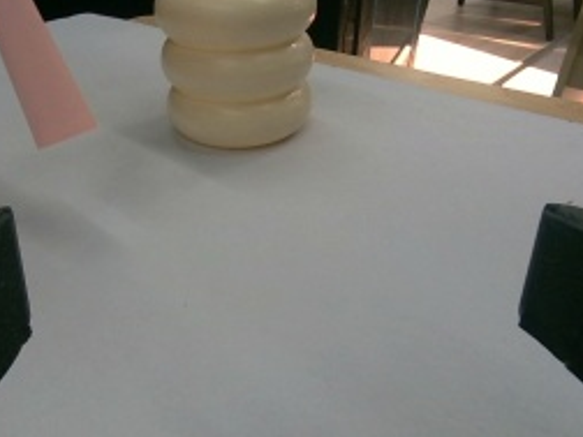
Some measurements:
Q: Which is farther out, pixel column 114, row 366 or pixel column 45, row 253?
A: Pixel column 45, row 253
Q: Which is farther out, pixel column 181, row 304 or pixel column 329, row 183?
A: Pixel column 329, row 183
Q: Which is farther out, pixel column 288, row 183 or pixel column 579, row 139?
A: Pixel column 579, row 139
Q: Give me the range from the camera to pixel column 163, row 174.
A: 31.2 centimeters
